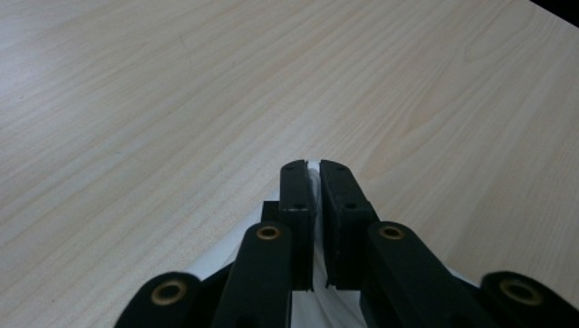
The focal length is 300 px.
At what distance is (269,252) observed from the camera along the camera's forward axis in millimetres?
65

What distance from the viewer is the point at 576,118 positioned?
0.748 ft

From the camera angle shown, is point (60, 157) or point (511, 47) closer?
point (60, 157)

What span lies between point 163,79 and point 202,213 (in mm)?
97

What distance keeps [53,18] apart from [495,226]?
325 millimetres

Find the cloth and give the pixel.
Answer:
(313, 176)

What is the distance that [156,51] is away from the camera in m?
0.21

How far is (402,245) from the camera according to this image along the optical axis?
0.07 meters

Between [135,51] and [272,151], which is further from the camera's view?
[135,51]

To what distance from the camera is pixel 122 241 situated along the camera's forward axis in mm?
150

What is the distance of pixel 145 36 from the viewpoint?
0.21 meters

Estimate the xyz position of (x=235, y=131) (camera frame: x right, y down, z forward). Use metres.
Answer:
(-0.034, -0.020, 0.186)

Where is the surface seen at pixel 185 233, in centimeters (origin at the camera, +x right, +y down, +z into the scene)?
(-5.5, 3.6, 15.6)

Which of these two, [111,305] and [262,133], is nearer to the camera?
[111,305]

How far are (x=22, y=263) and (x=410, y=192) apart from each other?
8.20 inches

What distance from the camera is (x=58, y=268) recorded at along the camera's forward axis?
5.57 inches

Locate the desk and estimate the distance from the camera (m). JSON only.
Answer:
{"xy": [170, 103], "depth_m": 0.189}

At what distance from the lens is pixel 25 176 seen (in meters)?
0.16

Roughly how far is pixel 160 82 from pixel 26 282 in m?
0.13
